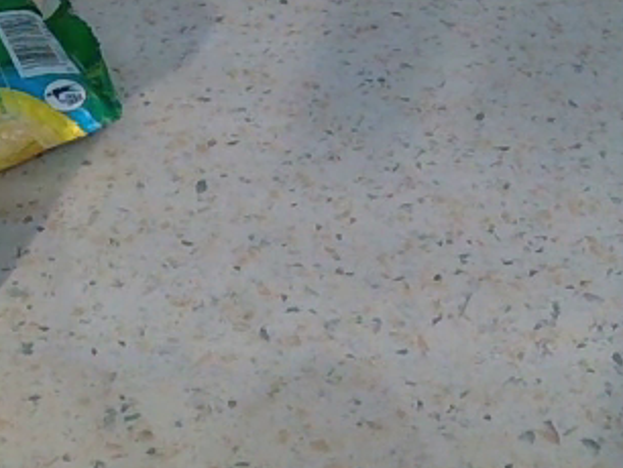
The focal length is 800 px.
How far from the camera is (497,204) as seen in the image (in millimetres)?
238

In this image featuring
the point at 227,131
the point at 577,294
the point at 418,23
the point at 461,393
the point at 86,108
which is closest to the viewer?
the point at 461,393

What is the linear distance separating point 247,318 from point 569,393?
83mm

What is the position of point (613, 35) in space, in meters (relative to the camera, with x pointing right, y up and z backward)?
(0.115, 0.076, -0.297)

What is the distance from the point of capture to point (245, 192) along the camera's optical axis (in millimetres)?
242

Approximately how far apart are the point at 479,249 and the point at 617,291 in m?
0.04

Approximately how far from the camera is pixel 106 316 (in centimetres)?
21.1

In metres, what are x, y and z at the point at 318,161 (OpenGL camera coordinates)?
(0.002, 0.023, -0.251)

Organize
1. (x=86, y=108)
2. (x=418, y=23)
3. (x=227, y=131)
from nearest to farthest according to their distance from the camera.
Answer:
(x=86, y=108) → (x=227, y=131) → (x=418, y=23)

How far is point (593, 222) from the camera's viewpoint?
23.3cm

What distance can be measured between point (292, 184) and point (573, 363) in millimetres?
97

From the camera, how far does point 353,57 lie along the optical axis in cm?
28.7

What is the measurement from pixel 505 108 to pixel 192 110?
0.11m

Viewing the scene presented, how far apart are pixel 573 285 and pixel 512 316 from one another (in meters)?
0.02

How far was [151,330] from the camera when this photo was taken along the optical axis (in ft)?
0.68

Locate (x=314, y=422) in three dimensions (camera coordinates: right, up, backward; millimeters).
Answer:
(1, -45, -191)

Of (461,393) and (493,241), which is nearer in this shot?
(461,393)

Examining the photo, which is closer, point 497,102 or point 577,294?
point 577,294

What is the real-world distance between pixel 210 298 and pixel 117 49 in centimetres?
12.3

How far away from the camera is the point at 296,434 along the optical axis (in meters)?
0.19

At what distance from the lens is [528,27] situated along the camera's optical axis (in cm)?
30.1

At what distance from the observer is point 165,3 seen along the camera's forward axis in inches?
12.31

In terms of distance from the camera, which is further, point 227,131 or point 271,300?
point 227,131
